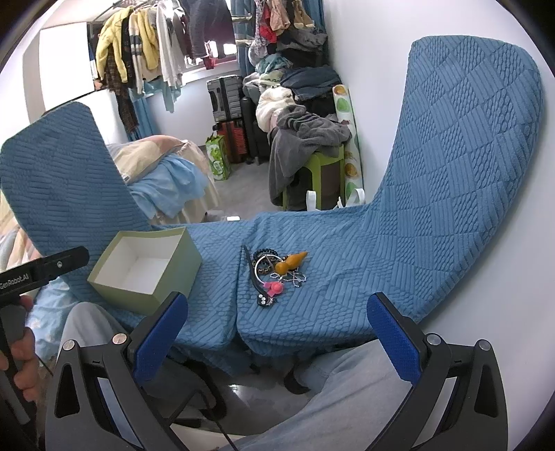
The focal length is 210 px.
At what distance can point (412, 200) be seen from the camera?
38.1 centimetres

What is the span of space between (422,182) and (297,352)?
468 millimetres

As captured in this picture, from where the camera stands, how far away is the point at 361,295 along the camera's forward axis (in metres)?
0.39

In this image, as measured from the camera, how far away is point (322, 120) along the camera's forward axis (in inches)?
34.95

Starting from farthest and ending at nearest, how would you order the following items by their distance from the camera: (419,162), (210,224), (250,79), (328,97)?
(250,79)
(328,97)
(210,224)
(419,162)

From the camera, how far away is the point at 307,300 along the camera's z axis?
0.40m

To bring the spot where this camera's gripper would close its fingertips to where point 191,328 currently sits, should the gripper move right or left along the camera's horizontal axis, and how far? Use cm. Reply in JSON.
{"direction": "left", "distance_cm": 16.7}

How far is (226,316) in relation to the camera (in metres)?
0.38

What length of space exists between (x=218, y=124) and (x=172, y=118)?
966 millimetres

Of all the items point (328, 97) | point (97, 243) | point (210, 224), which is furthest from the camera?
point (328, 97)

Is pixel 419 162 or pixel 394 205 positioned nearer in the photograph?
pixel 419 162

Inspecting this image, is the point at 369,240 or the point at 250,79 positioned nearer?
the point at 369,240

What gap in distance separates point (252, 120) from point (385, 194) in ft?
4.65

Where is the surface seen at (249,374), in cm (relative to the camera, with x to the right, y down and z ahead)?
(-9.1, 50.6, 62.8)

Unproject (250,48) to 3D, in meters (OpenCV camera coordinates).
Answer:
(-0.201, -1.492, 1.254)

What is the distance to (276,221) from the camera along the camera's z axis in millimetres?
580

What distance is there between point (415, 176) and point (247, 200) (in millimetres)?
1194

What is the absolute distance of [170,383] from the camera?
397mm

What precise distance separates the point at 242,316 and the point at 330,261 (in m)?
0.23

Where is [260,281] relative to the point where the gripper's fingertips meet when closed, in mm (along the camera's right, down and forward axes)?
(-32, 68, 306)

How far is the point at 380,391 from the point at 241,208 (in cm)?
131.1

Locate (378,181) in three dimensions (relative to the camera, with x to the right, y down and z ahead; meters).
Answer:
(0.420, -0.203, 0.785)

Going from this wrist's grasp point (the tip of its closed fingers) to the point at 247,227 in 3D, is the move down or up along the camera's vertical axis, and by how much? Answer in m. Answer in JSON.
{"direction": "up", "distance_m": 0.047}

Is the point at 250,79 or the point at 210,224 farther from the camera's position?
the point at 250,79

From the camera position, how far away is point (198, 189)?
91.2 centimetres

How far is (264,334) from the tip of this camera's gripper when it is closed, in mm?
272

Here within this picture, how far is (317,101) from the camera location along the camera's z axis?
1047 mm
